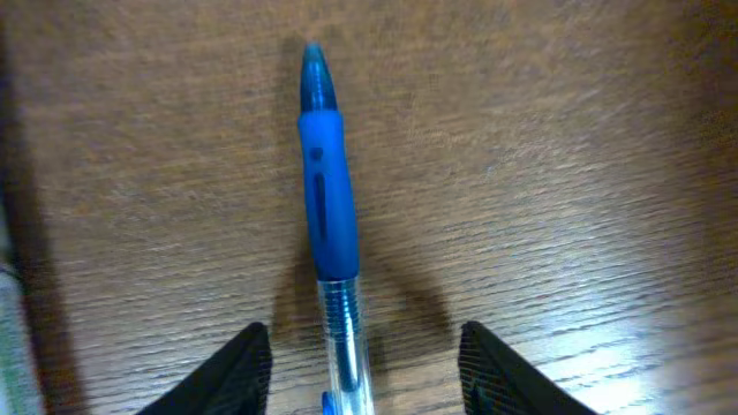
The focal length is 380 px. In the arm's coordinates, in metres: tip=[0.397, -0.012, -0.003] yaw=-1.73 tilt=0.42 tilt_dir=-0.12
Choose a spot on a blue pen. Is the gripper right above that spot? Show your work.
Blue pen: at (329, 197)
Where the gripper would land: (366, 334)
Gap right in the image ≈ -0.010 m
Gap up in the image ≈ 0.037 m
Image right, in the arm's axes = (cos(yaw), sin(yaw)) = (cos(-1.73), sin(-1.73)) = (-0.159, -0.987)
Image up, in the arm's axes = (-sin(yaw), cos(yaw)) = (0.987, -0.159)
Move = gap right × image right + gap up × image up = -0.010 × (-0.159, -0.987) + 0.037 × (0.987, -0.159) = (0.038, 0.004) m
Target = tip + move = (0.397, -0.012) + (0.038, 0.004) = (0.435, -0.008) m
Length of the move = √(0.038² + 0.004²) = 0.038 m
Lined up (within 0.02 m)? 0.038 ≥ 0.02, so no
